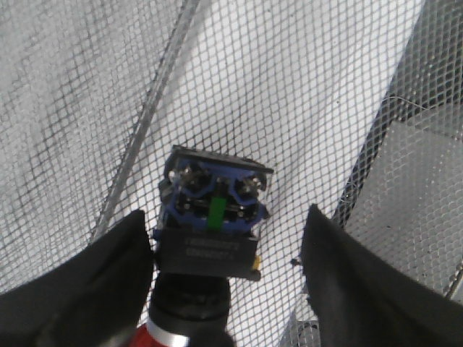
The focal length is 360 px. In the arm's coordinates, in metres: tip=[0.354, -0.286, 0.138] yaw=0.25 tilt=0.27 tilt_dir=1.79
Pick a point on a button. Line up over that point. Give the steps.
Button: pixel (215, 210)
Going straight down, the gripper lands at: (230, 257)
Gap right in the image ≈ -0.006 m
Gap up in the image ≈ 0.015 m
Image right, in the arm's axes = (cos(yaw), sin(yaw)) = (cos(0.25), sin(0.25)) = (0.969, 0.247)
Image up, in the arm's axes = (-sin(yaw), cos(yaw)) = (-0.247, 0.969)
Move = gap right · image right + gap up · image up = -0.006 · (0.969, 0.247) + 0.015 · (-0.247, 0.969) = (-0.010, 0.013) m
New position = tip + move = (0.354, -0.286) + (-0.010, 0.013) = (0.344, -0.273) m
Length of the move = √((-0.010)² + 0.013²) = 0.016 m
Lined up already (within 0.02 m)? 0.016 < 0.02, so yes
